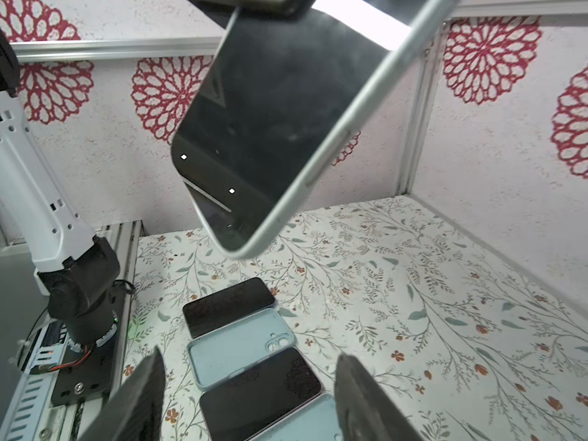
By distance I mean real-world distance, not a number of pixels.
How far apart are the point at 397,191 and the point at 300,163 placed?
2.964 feet

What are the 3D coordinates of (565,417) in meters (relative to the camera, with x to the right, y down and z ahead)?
(0.315, 0.216, 0.428)

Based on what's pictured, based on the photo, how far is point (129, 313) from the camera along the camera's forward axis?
48.1 centimetres

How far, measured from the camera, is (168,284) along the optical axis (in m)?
0.545

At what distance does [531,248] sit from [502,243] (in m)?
0.053

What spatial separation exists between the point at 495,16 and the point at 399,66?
28.46 inches

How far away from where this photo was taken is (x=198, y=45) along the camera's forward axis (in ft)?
1.839

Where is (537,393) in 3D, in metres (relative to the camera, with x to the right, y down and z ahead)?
(0.301, 0.202, 0.451)

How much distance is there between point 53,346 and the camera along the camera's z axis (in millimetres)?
419

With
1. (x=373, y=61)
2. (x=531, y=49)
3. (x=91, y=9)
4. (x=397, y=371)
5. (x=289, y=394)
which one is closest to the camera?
(x=373, y=61)

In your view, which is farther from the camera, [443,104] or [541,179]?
[443,104]

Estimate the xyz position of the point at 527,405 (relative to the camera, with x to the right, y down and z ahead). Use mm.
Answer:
(280, 209, 436)

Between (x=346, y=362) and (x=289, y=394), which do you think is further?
(x=289, y=394)

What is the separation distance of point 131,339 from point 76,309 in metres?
0.112

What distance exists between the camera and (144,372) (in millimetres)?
80

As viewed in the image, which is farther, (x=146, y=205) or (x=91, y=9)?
(x=146, y=205)

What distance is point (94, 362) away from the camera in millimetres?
403

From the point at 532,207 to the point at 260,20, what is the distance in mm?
713

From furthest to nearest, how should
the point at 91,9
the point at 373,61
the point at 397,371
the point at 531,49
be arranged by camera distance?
the point at 531,49, the point at 91,9, the point at 397,371, the point at 373,61

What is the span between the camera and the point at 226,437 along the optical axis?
1.168 ft

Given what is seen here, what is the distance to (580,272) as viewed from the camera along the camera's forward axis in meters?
0.607

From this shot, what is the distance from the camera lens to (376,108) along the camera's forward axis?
9.4 centimetres

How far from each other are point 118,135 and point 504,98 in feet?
2.619
